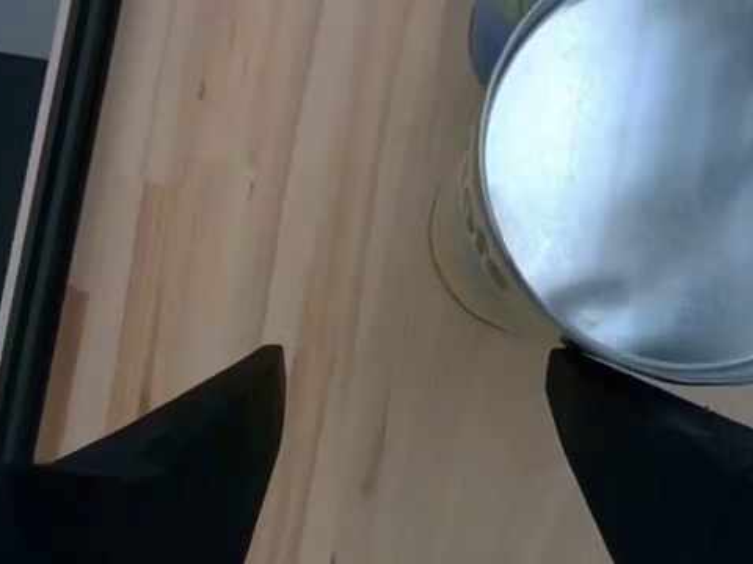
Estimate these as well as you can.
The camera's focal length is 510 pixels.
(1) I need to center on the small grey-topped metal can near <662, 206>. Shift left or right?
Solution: right
